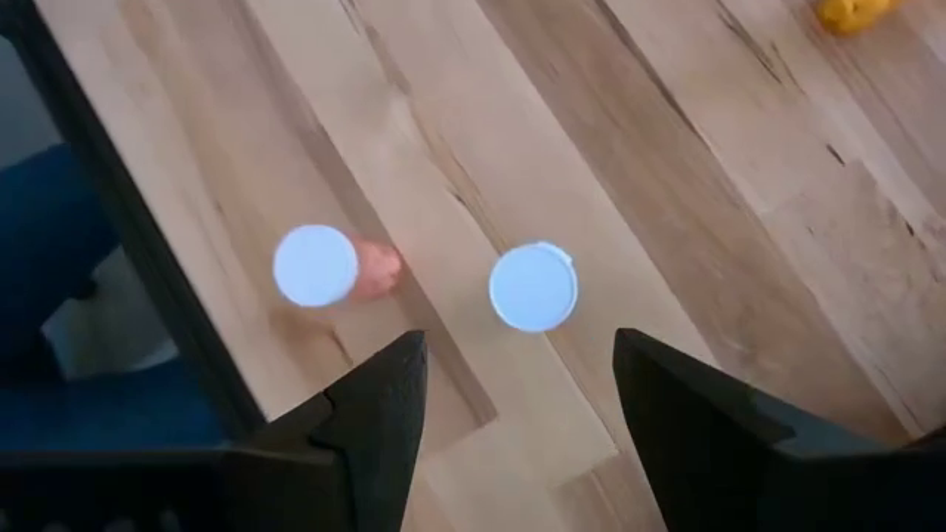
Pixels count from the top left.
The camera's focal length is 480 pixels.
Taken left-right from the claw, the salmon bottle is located 0.058 m to the left.
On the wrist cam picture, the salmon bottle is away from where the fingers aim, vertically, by 0.003 m up.
